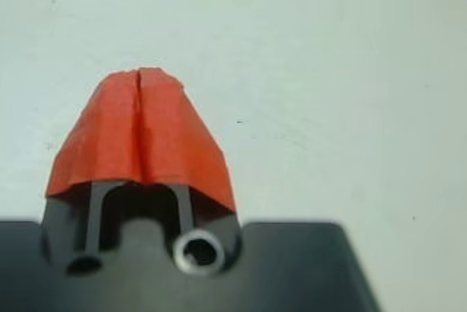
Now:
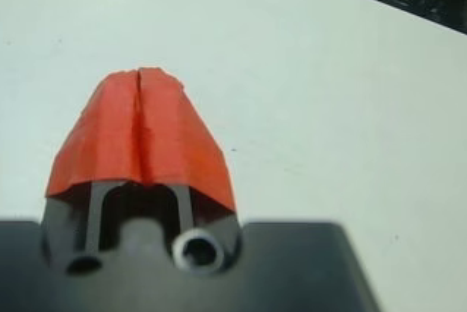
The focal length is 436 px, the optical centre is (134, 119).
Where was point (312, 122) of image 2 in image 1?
[321, 94]
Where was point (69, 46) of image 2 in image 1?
[62, 8]
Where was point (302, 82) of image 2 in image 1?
[311, 52]
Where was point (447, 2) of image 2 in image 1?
out of view
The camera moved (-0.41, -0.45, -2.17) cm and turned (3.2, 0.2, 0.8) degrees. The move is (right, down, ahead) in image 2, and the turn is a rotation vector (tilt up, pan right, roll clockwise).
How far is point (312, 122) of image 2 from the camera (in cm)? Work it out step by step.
Match in image 1: (321, 94)
Lens distortion: small
Without the rotation = (321, 94) rotated by (-3.2, -0.2, -0.8) degrees = (319, 116)
Shift in x = 319 - 312 = 7 px, too small to triangulate
Depth by eye: about 35.2 cm
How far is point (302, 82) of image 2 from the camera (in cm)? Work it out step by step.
Match in image 1: (311, 52)
Lens distortion: small
Without the rotation = (311, 52) rotated by (-3.2, -0.2, -0.8) degrees = (307, 74)
Shift in y = 74 - 82 = -8 px, too small to triangulate
Depth by eye: about 39.3 cm
